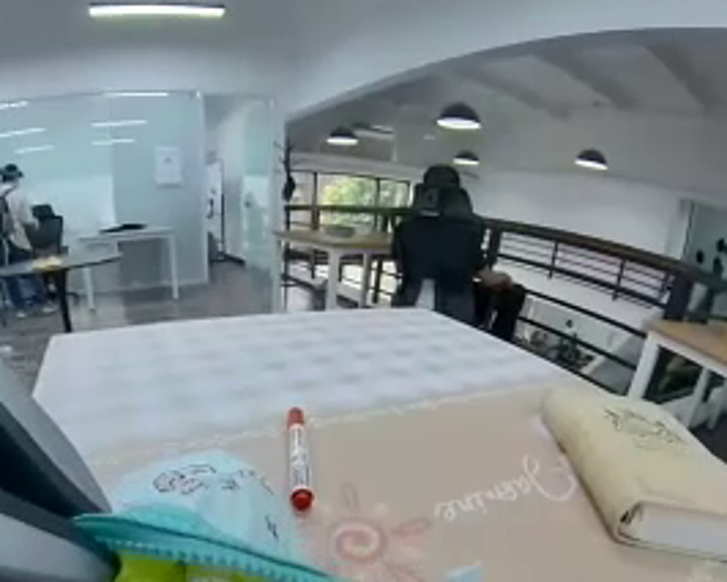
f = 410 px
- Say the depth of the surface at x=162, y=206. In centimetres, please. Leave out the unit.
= 470.8
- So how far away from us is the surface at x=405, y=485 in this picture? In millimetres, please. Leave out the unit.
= 329
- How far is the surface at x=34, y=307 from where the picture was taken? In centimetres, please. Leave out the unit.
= 339.4
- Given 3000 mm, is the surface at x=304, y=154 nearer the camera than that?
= no
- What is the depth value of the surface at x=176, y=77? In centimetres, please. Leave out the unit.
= 454.6
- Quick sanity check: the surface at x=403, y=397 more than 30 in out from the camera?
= no
